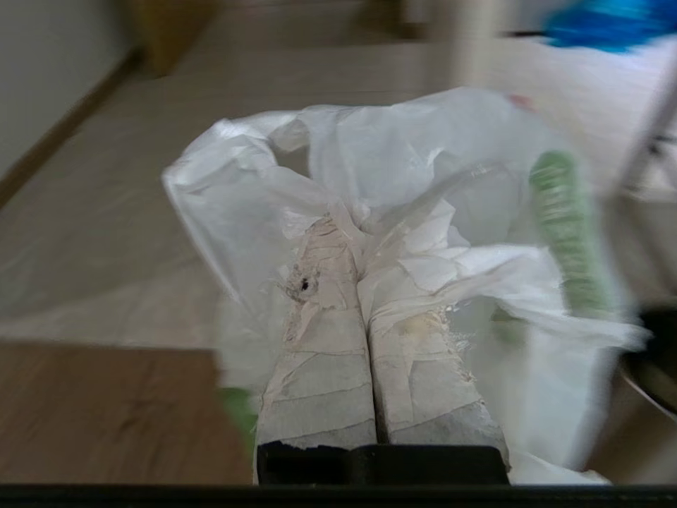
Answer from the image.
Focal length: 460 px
**Which one is closer to the lens, the spot at column 580, row 44 or the spot at column 8, row 334, in this image?**
The spot at column 8, row 334

**Compare the depth of the spot at column 281, row 90 and the spot at column 103, row 376; which is closer to the camera?**
The spot at column 103, row 376

**How far back from the lens is the spot at column 80, row 53?**
5.8 ft

**Find which of the spot at column 178, row 434 and the spot at column 5, row 121 lies farther from the camera.**
The spot at column 5, row 121

**Now find how far the spot at column 8, row 334 is from the spot at column 178, row 434.**
1.7 ft

**Estimate how far the spot at column 5, row 121 lies from the spot at column 281, row 90 in the physical scene.**
3.2 ft

